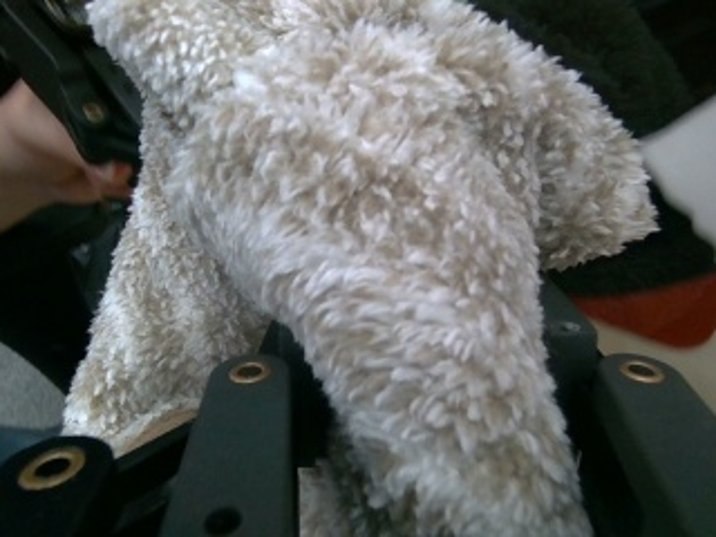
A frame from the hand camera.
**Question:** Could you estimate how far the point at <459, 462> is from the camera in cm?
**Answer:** ~6.3cm

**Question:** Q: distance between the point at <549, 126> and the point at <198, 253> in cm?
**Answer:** ~7.1cm

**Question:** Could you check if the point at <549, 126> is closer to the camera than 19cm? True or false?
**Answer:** True

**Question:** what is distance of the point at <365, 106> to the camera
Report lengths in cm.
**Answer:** ~7.7cm

